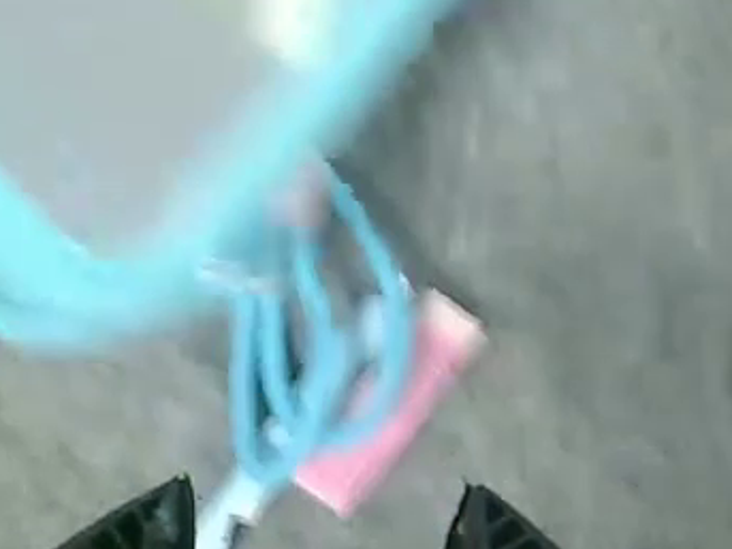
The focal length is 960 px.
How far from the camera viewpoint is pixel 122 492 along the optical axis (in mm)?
254

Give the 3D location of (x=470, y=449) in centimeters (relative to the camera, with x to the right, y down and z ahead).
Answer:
(2.8, 4.8, 26.2)

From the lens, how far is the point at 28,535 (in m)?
0.252

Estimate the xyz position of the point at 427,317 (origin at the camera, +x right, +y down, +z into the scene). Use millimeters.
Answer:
(16, 11, 256)

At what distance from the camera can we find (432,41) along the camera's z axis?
0.841ft

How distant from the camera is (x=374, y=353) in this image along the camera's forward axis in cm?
25.2

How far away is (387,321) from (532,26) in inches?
3.27

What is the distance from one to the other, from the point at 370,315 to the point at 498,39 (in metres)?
0.077

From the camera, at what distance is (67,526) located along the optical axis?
25.3 centimetres

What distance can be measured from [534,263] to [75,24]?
131 millimetres

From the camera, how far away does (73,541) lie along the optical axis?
0.111m

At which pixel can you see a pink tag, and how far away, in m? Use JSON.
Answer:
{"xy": [408, 400], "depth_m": 0.251}

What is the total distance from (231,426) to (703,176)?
0.140m

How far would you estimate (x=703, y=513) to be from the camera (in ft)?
0.882

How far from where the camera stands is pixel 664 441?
26.7 centimetres
